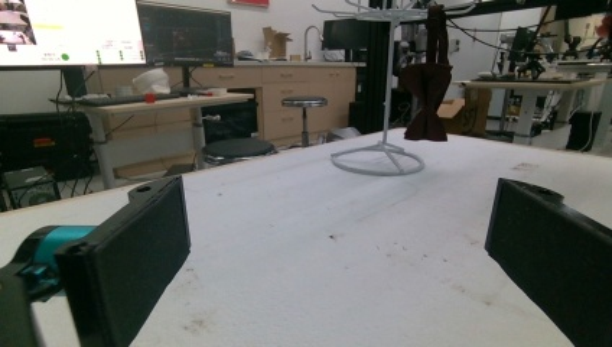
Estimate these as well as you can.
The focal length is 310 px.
**Does the spot at pixel (334, 117) or the spot at pixel (549, 181) sit farther from the camera?**
The spot at pixel (334, 117)

**Work out which of the spot at pixel (181, 58) and the spot at pixel (409, 288) is closer to the camera.**
The spot at pixel (409, 288)

**Find the distance between the spot at pixel (549, 181) and the spot at pixel (523, 308). Use inches. Roughly is fine. Say it as you would aloud.**
Eleven inches

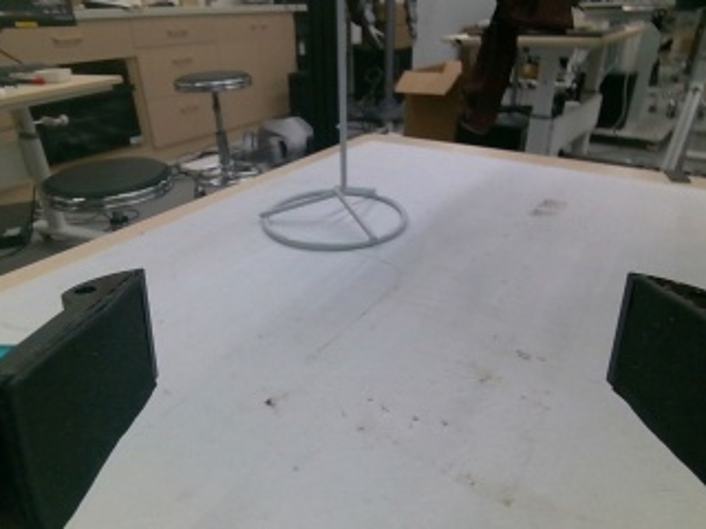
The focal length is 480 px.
**Does the spot at pixel (144, 228) or the spot at pixel (698, 150) sit farther from the camera?**
The spot at pixel (698, 150)

**Work out which of the bare white table at (440, 331) and the spot at pixel (27, 199) is closer to the camera.**
The bare white table at (440, 331)

**Find the distance between the bare white table at (440, 331) and the spot at pixel (698, 150). Use inches. Roughly is fine. Say it as you would aloud.**
One hundred twenty-nine inches

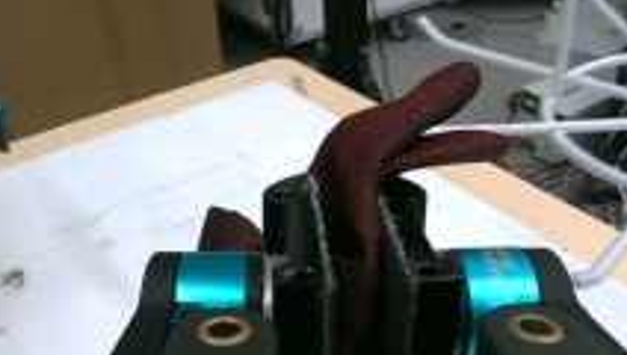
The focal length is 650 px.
**Does the spot at pixel (84, 39) or the spot at pixel (10, 229) sit farther from the camera?**
The spot at pixel (84, 39)

**Work out which of the spot at pixel (261, 113) and the spot at pixel (146, 84) is closer to the camera.**
The spot at pixel (261, 113)

**Find the distance between the spot at pixel (146, 84) and the spot at pixel (243, 196). Use inches. Roughly is fine. Say it as you would aloud.**
Sixty-seven inches

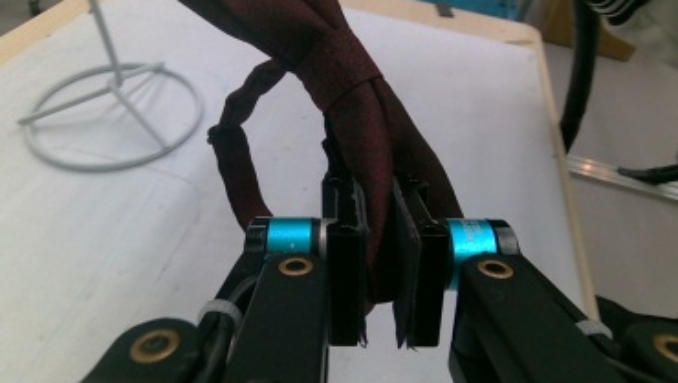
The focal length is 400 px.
**Does the spot at pixel (85, 328) or the knot at (338, 55) sit farther from the camera?**
The spot at pixel (85, 328)

**Work out which of the spot at pixel (294, 92) and the spot at pixel (409, 164) is closer to the camera.**
The spot at pixel (409, 164)

**Find the distance between the spot at pixel (416, 114) and the knot at (338, 55). Use inches. Roughly is fine. Say it as you would aloud.**
Twelve inches

